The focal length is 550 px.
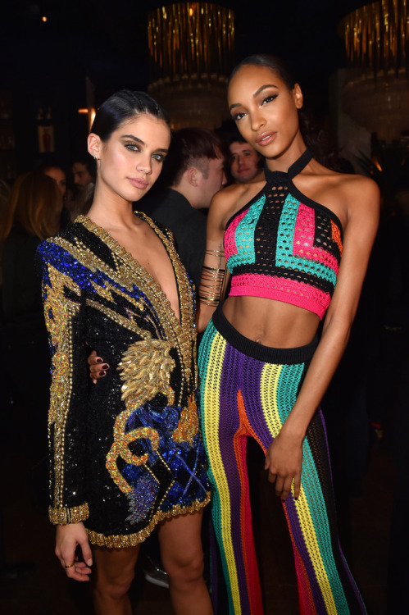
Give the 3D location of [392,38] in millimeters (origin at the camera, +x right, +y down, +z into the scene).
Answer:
(1273, -1821, 3713)

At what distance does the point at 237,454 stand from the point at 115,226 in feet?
2.45

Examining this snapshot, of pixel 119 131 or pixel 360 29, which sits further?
pixel 360 29

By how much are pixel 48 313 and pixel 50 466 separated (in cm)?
35

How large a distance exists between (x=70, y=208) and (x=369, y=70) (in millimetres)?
2406

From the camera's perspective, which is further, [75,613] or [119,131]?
[75,613]

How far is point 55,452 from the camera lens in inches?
49.3

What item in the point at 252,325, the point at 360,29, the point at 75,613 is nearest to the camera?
the point at 252,325

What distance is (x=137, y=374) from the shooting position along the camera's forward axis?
133 cm

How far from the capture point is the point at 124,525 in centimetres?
134

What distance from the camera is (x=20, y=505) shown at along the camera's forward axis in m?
2.96

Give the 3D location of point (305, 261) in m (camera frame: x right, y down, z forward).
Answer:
(0.27, -0.12, 1.46)

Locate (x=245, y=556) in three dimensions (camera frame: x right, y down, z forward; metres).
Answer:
(0.13, 0.77, 1.69)

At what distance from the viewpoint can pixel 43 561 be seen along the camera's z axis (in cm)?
247

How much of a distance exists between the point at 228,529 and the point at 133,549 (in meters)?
0.38

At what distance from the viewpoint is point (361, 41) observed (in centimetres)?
386

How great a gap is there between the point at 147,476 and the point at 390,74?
3.52m

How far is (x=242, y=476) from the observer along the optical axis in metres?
1.63

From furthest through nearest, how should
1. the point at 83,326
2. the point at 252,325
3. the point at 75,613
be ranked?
the point at 75,613
the point at 252,325
the point at 83,326

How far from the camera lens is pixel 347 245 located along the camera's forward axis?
145 cm

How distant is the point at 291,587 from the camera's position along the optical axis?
226cm

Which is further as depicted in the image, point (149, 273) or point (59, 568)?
point (59, 568)

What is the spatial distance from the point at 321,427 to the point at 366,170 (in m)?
5.36
